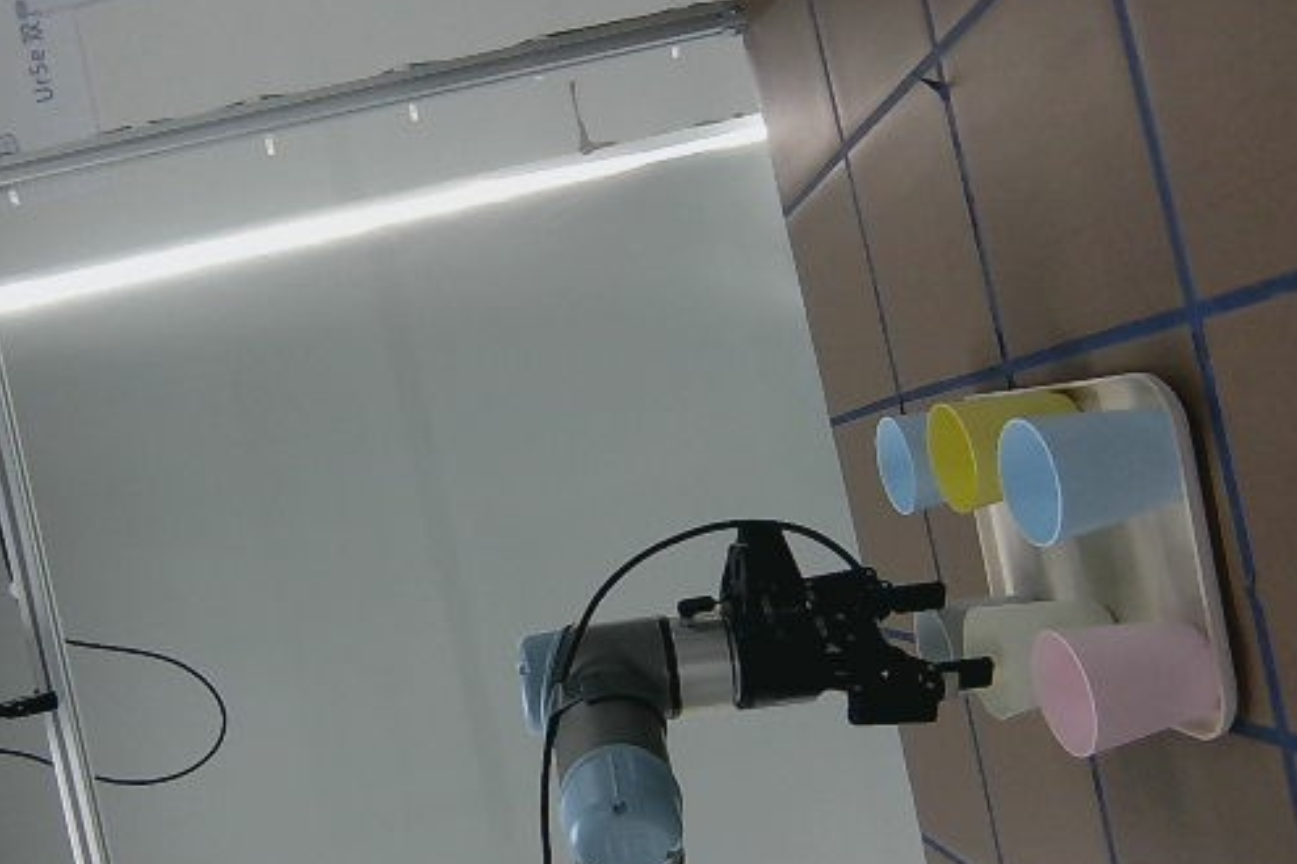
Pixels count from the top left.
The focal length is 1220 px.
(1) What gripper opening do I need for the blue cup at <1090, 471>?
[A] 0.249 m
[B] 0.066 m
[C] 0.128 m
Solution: [B]
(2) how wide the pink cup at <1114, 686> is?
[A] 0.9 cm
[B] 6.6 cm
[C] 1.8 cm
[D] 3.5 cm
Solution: [B]
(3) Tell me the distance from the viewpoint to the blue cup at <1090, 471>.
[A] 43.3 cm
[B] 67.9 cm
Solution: [B]
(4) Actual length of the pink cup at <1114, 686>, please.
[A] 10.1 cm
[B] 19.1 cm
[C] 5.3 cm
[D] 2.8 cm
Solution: [A]
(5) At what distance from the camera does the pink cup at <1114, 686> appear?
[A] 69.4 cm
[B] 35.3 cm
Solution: [A]
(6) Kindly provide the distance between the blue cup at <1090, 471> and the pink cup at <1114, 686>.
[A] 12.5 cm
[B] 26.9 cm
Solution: [A]
